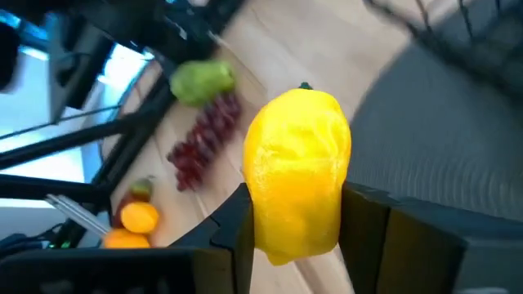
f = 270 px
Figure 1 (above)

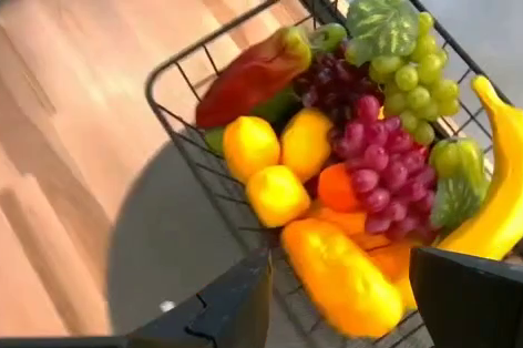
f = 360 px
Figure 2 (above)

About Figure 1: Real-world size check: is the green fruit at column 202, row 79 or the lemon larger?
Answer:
green fruit
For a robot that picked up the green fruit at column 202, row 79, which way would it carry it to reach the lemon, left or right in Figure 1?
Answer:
right
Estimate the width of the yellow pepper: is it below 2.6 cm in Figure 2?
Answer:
No.
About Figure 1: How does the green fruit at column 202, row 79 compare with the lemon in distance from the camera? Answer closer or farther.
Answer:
farther
